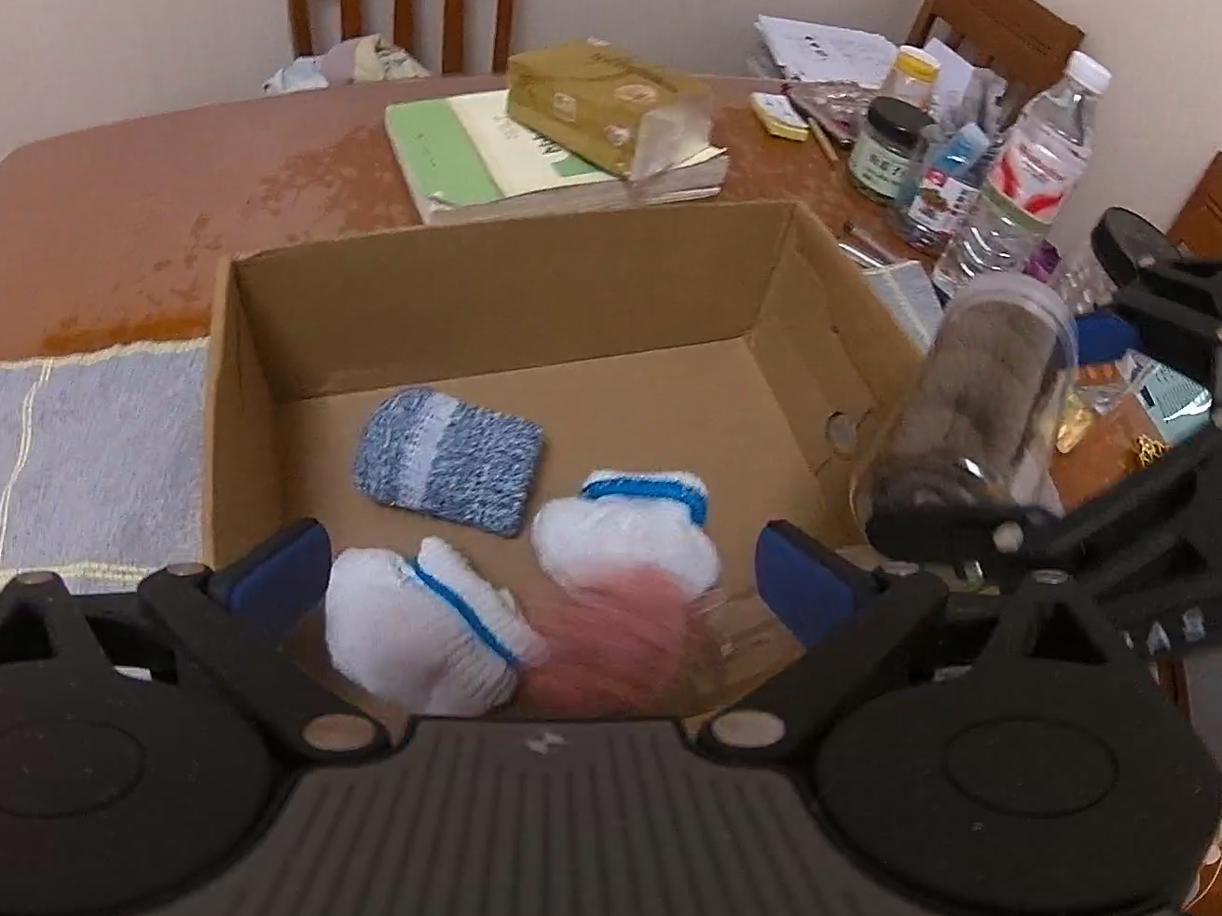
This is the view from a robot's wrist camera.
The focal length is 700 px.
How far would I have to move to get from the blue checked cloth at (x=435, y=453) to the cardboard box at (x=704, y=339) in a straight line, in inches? about 7 inches
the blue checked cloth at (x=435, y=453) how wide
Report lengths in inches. about 2 inches
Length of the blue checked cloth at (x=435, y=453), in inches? about 3 inches
